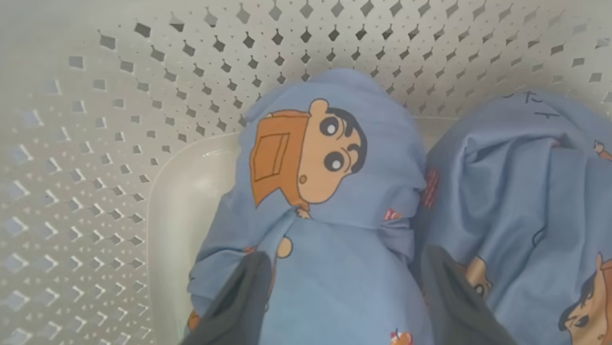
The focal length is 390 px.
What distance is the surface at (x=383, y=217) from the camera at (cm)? 16 cm.
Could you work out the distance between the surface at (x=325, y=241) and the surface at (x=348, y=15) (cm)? 8 cm.
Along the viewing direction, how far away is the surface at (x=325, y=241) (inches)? 6 in.
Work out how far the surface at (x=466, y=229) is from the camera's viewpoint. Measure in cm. 16 cm.
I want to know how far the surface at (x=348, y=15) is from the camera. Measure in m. 0.15 m.
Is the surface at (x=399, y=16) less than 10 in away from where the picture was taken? Yes.
